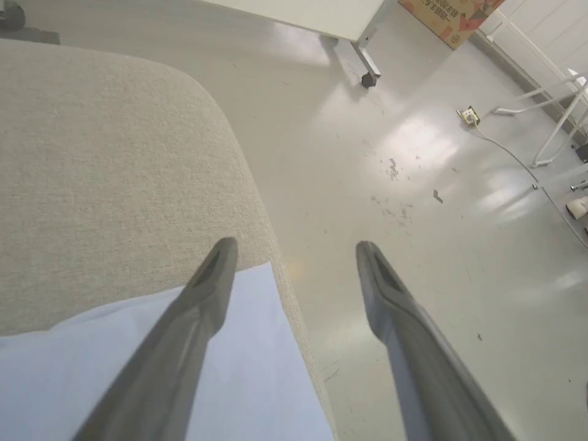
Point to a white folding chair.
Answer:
(585, 86)

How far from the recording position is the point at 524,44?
6.877ft

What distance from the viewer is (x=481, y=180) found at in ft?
4.225

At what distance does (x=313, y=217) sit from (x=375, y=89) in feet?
2.446

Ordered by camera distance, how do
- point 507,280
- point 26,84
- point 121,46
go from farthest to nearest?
1. point 507,280
2. point 121,46
3. point 26,84

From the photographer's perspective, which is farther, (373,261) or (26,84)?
(26,84)

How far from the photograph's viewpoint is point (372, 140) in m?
1.073

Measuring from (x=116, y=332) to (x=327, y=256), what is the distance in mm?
608

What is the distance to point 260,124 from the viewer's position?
0.863 m

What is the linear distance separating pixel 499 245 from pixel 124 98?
1278 millimetres

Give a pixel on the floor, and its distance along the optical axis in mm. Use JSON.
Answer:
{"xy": [413, 152], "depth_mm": 1151}

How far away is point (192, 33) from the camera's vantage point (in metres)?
0.888

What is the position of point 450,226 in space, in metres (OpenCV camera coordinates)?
(0.539, 0.020, 1.054)

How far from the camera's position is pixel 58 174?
21.5 centimetres

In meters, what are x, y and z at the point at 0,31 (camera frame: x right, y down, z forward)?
(-0.631, -0.408, 0.598)

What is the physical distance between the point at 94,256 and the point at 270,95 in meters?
0.842

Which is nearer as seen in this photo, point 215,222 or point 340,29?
point 215,222

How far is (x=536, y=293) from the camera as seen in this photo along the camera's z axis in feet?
3.621

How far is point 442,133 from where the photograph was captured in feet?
4.319
